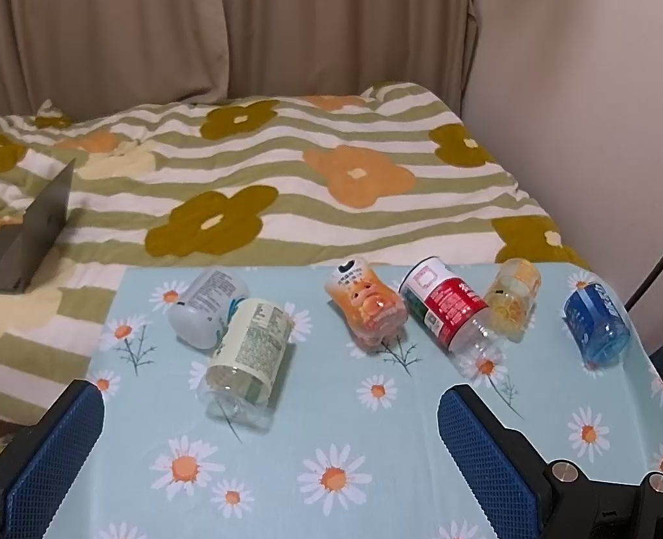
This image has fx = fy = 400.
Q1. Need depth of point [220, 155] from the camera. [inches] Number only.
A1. 42.1

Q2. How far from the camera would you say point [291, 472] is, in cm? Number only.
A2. 31.9

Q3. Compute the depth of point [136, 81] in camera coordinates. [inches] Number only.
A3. 50.5

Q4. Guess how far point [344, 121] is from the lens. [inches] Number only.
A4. 49.5

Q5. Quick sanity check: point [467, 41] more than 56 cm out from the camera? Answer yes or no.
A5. Yes.

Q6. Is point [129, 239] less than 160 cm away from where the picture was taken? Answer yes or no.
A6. Yes.

